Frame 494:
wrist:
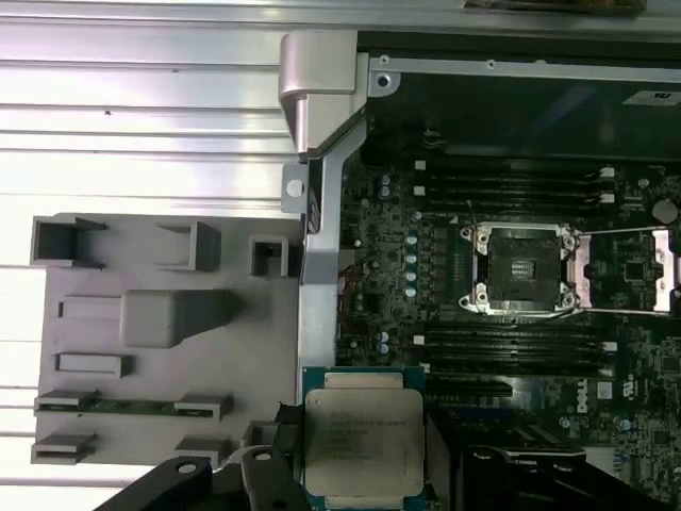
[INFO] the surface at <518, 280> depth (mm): 338
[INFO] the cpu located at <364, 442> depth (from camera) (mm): 151
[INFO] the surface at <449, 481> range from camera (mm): 113
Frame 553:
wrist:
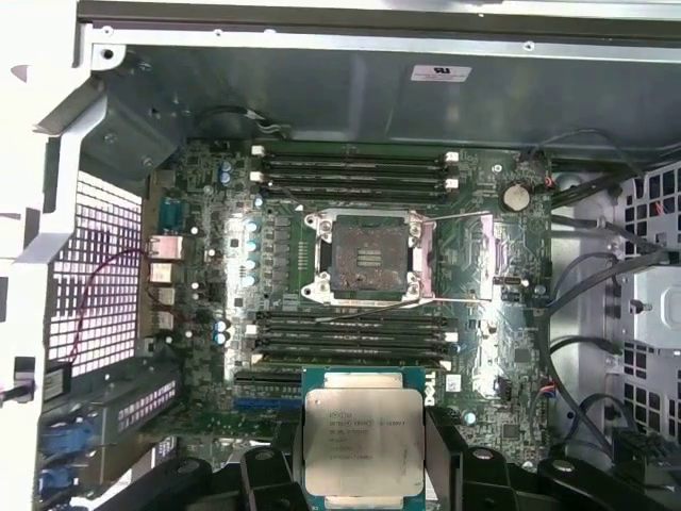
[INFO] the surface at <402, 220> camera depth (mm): 331
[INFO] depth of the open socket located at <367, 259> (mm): 329
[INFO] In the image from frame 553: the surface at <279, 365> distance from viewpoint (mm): 327
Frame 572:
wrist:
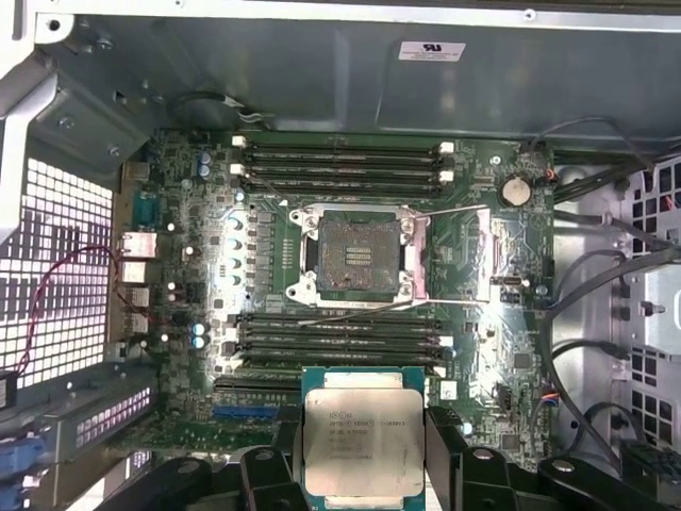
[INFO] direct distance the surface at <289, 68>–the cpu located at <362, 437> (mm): 190
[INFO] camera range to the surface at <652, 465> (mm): 228
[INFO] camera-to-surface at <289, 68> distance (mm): 230
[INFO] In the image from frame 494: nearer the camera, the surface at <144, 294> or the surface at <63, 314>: surface at <144, 294>
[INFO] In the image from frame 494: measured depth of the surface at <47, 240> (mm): 324
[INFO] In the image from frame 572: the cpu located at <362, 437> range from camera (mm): 152
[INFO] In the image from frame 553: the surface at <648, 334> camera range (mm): 246
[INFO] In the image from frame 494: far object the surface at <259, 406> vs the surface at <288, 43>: surface at <259, 406>
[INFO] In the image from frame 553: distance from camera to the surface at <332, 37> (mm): 187
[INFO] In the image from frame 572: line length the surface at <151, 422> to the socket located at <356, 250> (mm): 182
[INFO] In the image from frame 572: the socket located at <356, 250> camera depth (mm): 308
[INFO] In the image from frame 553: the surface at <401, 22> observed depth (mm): 185
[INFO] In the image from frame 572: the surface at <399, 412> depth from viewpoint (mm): 153
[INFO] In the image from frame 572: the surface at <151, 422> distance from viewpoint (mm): 280
